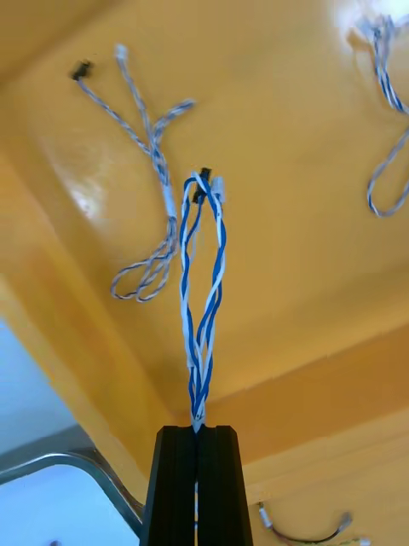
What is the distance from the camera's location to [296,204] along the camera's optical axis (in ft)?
0.711

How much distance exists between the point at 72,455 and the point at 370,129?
0.308 m

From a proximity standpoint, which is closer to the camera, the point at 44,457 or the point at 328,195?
the point at 328,195

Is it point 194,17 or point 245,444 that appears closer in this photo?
point 194,17

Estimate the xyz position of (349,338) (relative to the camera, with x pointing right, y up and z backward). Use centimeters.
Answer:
(11.1, -4.8, -24.4)

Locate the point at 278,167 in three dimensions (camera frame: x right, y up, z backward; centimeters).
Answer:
(5.1, 6.6, -21.1)

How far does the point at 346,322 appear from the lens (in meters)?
0.240

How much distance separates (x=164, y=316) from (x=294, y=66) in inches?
7.08

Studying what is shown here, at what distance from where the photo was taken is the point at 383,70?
19.0cm

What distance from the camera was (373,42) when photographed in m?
0.187

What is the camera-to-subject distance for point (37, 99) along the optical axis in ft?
0.681

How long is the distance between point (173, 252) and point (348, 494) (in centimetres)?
25.8

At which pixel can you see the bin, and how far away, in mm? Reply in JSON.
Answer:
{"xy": [280, 128], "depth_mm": 204}

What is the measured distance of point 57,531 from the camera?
323 mm

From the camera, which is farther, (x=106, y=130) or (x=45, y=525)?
(x=45, y=525)

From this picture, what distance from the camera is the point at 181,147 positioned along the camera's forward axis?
0.211 meters

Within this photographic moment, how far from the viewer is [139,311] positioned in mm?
248

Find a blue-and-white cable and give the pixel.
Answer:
[203,281]

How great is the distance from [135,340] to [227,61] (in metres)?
0.196
